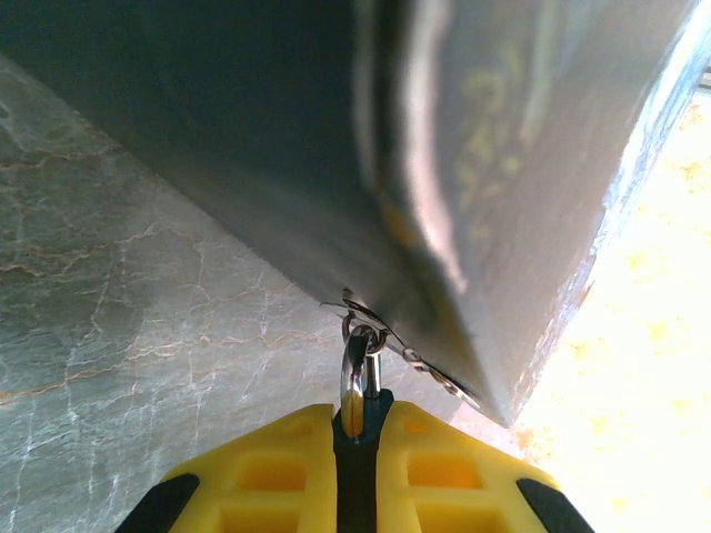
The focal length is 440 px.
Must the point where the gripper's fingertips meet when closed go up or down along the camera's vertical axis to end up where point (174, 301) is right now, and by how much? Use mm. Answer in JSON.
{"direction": "up", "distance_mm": 25}

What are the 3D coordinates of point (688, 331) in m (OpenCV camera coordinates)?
(0.426, 0.081, 0.545)

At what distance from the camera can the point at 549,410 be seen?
0.589 metres

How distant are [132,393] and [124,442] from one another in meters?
0.019

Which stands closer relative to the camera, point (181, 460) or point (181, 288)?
point (181, 288)

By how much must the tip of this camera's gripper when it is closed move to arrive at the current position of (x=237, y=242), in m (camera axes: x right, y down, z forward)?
(-0.034, -0.042, 0.032)

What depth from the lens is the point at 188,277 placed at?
0.118 metres

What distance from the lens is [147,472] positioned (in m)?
0.144

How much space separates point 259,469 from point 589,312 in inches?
24.85

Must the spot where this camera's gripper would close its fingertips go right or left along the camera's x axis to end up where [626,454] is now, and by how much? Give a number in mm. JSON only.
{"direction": "right", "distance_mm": 344}

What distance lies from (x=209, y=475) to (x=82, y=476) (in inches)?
3.39

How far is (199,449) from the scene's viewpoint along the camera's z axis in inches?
6.32

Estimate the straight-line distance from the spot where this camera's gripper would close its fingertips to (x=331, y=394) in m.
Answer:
0.138

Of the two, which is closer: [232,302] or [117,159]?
[117,159]

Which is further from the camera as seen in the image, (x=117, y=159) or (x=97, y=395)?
(x=97, y=395)

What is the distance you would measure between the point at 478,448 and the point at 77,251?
88mm

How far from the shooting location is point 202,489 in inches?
2.39

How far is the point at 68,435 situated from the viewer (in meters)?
0.112

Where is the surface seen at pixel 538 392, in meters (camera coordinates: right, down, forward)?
(0.260, 0.173, 0.601)

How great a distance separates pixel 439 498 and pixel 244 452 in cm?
3.1

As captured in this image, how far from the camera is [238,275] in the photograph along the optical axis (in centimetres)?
13.2

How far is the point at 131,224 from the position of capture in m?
0.098

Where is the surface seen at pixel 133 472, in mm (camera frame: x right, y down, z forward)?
(-69, 66, 139)

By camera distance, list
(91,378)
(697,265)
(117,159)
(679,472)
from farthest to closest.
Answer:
1. (697,265)
2. (679,472)
3. (91,378)
4. (117,159)

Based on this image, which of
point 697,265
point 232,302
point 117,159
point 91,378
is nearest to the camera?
point 117,159

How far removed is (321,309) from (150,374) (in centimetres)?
7.2

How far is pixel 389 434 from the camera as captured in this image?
7.8 centimetres
